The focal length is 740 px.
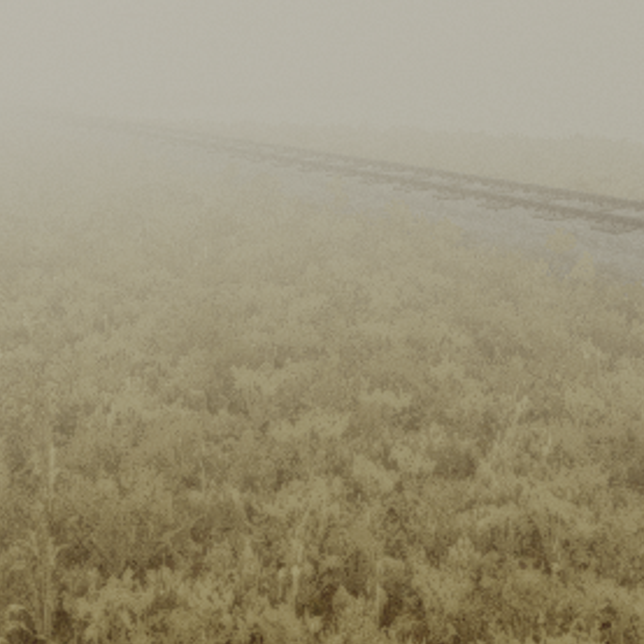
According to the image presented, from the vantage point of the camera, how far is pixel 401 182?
17775 mm

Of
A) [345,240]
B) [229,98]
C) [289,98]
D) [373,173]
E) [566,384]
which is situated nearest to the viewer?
[566,384]

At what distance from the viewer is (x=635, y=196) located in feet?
64.8

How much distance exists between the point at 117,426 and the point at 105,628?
2.63 metres

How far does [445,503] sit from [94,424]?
3.29 metres

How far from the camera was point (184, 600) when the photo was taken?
516cm

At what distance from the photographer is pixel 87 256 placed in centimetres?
1270

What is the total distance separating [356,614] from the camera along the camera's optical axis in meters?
4.90

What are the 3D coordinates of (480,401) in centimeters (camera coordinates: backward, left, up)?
(-764, -144, -68)

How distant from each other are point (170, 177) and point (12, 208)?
5004 mm

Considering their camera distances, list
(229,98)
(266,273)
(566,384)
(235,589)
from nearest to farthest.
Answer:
(235,589), (566,384), (266,273), (229,98)

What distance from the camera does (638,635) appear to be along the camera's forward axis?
207 inches

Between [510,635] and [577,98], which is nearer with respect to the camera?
[510,635]

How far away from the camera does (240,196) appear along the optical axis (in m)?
16.8

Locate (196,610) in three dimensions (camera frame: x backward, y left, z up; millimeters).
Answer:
(-4790, 797, -1697)

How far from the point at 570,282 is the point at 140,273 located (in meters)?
6.62

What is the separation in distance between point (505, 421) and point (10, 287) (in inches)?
254

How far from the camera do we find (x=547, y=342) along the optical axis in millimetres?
9244

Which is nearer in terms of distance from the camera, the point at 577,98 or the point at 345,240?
the point at 345,240

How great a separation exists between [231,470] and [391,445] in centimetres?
157

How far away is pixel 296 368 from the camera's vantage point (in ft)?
26.6

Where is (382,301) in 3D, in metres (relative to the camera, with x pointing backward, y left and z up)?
(-10.10, -0.73, 0.34)

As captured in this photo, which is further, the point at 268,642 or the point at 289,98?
the point at 289,98
